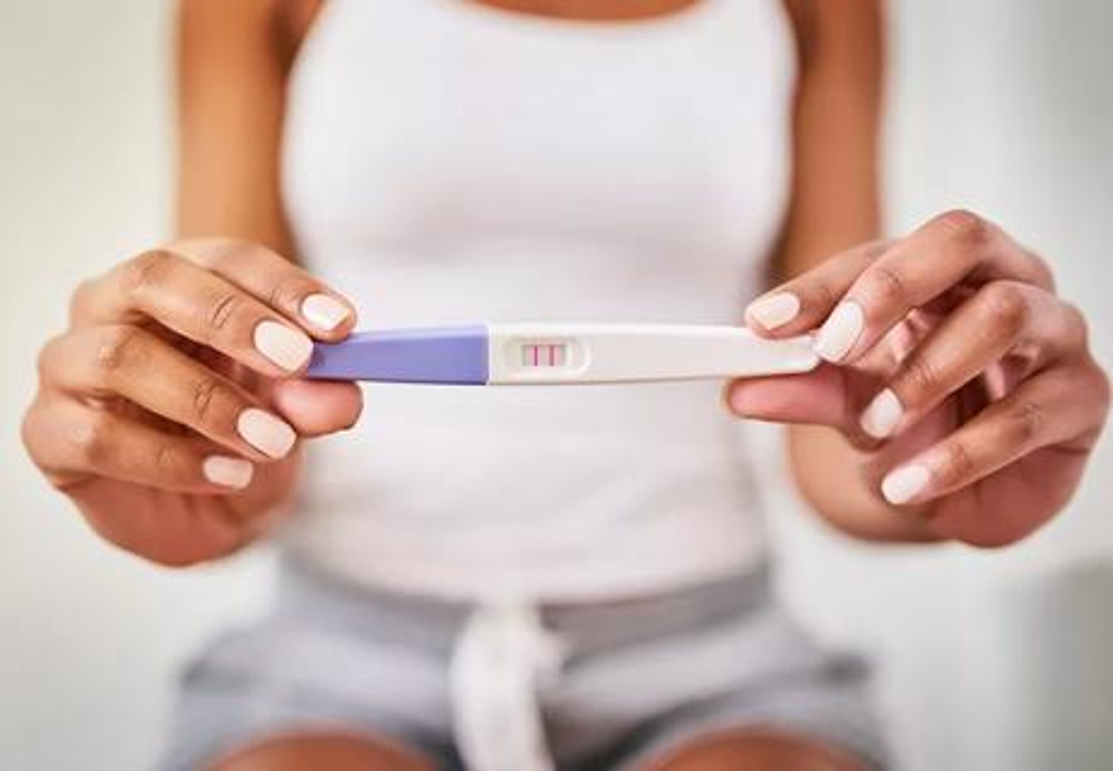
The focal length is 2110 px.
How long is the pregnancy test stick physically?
~0.13 meters
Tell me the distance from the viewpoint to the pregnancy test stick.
~0.55 meters
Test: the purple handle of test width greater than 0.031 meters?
No
